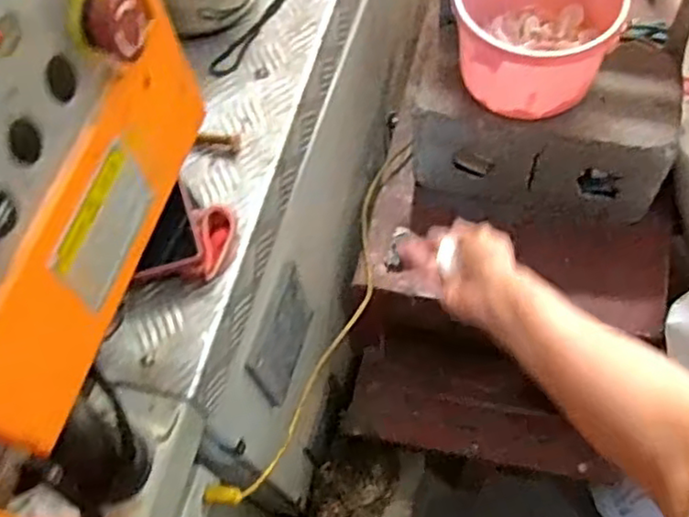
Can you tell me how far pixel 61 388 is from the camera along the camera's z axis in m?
0.42

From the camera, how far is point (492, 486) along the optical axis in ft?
3.90

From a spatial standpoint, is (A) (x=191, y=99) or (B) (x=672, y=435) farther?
(A) (x=191, y=99)

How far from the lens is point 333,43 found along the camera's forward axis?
0.85 m

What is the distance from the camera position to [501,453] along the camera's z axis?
1107 millimetres

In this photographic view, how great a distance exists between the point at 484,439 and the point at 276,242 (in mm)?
603

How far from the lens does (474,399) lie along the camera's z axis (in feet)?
3.73

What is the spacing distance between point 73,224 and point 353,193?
2.206 feet

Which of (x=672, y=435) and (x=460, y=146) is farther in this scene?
(x=460, y=146)

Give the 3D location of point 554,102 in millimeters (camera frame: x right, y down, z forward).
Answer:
(282, -199, 873)

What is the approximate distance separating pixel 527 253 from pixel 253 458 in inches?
20.75

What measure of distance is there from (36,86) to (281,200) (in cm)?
38.0

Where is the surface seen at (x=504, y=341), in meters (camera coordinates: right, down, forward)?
(0.130, 0.068, 0.505)

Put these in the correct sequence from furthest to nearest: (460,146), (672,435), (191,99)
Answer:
(460,146), (191,99), (672,435)

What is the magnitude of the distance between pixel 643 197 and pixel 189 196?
2.074 ft

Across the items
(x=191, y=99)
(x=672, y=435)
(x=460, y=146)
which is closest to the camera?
(x=672, y=435)

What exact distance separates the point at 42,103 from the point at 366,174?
746 millimetres

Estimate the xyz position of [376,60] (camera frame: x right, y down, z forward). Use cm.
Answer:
(5.7, -29.5, 106.7)

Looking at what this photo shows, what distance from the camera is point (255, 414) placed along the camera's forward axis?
0.81 metres

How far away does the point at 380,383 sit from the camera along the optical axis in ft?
3.88

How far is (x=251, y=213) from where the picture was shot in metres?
0.70

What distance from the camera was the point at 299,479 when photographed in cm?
104.1
